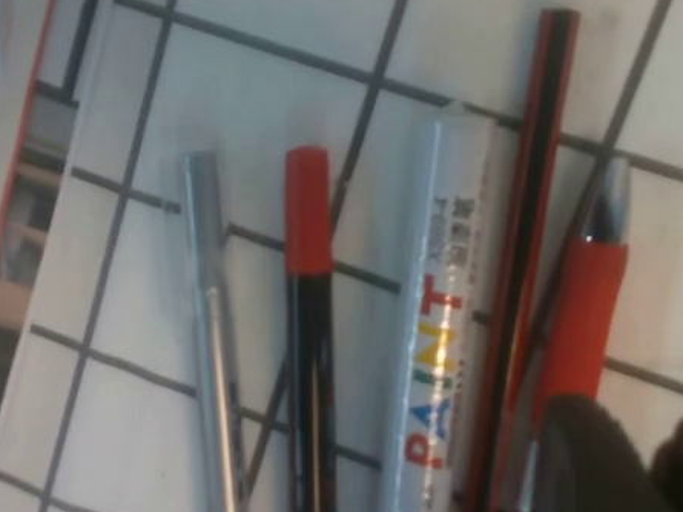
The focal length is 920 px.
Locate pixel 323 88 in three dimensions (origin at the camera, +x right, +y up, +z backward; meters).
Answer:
(-0.004, 0.035, -0.197)

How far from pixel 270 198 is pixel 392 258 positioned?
0.030 m

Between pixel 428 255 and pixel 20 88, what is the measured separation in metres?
0.094

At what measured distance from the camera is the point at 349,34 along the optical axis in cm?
19.4

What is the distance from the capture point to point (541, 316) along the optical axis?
0.633 feet

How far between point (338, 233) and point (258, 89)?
3.5cm

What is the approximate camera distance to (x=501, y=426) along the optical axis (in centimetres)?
19.2

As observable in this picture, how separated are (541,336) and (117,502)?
0.109 m

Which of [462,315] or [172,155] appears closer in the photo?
[462,315]

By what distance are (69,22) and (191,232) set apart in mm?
54

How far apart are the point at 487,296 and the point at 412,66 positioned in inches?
1.97

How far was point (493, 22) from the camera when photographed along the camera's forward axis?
18.7 centimetres

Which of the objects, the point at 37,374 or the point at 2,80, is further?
the point at 37,374

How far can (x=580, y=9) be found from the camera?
0.184 m

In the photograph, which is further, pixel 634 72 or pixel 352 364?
pixel 352 364

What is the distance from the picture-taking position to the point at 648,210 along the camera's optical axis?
18.6 cm

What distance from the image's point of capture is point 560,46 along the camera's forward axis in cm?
17.9

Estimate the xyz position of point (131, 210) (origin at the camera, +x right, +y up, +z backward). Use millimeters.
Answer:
(-48, 10, -210)

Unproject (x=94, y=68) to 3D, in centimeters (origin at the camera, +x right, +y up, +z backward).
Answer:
(-5.5, 4.2, -20.7)

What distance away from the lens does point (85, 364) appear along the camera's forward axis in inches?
8.60

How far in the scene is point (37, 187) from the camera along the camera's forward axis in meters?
0.214
